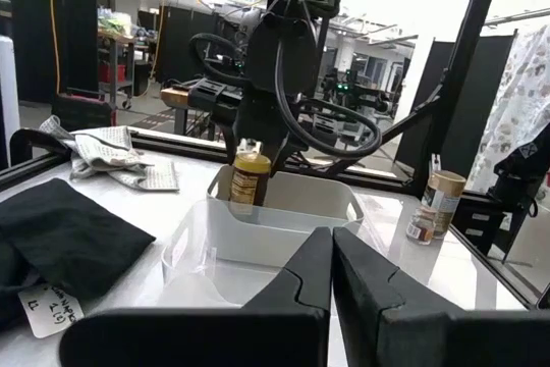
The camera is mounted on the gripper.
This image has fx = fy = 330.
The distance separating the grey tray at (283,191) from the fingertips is 40.8 cm.
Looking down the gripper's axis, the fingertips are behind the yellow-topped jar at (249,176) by 30.0 cm.
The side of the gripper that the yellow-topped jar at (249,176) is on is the left.
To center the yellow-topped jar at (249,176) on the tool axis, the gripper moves 8.1 cm to the left and 7.6 cm down.
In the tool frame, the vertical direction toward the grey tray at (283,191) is down.
